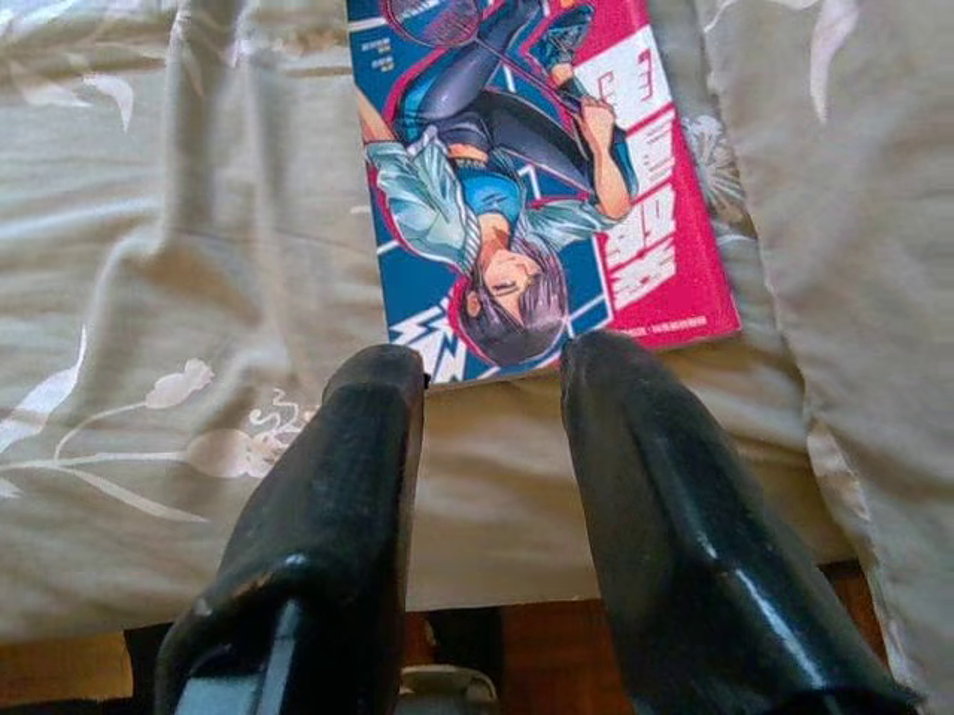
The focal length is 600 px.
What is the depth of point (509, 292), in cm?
26.0
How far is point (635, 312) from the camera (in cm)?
25.3
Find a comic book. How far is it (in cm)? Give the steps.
Position in the image: (538, 209)
Endpoints: (372, 196), (688, 151)
Apparent size = sqrt((688 - 372)**2 + (196 - 151)**2) = 319 px
True size ~ 14.4 cm
Distance from the camera = focal length * true size / apparent size = 600 * 14.4 / 319 = 27.1 cm
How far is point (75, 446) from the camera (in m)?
0.270
